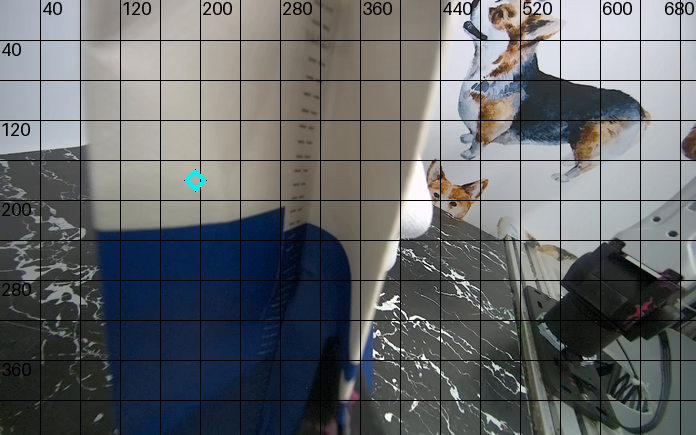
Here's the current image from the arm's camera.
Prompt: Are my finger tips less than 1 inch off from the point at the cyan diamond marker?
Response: no

